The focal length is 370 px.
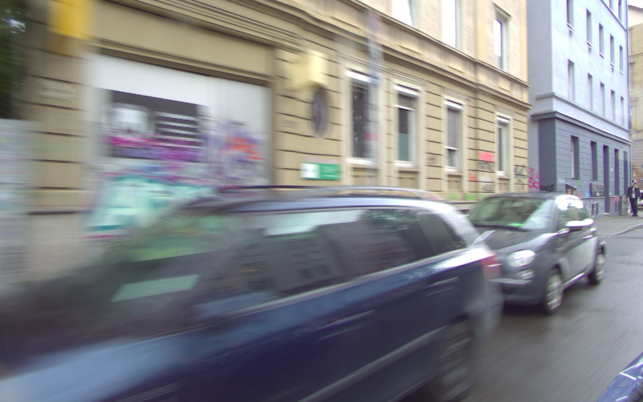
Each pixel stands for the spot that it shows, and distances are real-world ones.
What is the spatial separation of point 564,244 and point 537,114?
13178 mm

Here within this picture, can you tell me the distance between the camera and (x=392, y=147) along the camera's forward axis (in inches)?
341

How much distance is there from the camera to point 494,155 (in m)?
11.9

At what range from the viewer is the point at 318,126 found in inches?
295

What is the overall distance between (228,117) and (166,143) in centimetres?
110

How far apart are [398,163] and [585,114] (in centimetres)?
1436

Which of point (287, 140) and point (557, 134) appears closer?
point (287, 140)

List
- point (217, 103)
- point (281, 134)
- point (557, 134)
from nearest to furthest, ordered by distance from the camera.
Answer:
point (217, 103) → point (281, 134) → point (557, 134)

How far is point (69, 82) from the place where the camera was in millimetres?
4668

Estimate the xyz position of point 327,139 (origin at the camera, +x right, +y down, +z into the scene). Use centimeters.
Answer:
(12, -117, 737)

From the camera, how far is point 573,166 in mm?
16277

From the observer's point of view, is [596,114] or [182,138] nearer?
[182,138]

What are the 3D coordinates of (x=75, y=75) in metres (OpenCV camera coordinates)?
(-3.08, -1.51, 4.72)

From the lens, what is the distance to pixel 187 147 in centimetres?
583

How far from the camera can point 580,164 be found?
17.3 meters

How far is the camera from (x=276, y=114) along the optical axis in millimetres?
6653

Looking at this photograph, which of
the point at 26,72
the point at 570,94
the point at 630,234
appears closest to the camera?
the point at 26,72

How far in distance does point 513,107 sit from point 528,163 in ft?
14.9

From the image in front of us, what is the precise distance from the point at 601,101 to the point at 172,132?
22819mm

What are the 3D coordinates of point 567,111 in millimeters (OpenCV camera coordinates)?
(10879, -3816, 16083)

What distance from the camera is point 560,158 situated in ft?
50.3

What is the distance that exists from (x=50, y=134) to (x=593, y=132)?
21946 mm

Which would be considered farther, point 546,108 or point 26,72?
point 546,108
